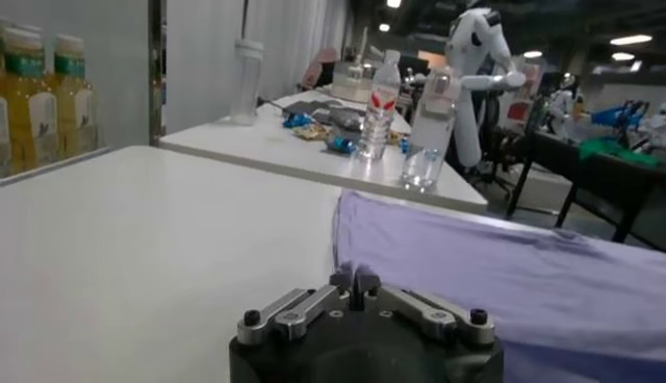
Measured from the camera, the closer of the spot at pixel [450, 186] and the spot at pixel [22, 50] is the spot at pixel [22, 50].
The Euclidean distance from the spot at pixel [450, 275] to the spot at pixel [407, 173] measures 31.7 centimeters.
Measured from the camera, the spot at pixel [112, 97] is 69.1 centimeters away.
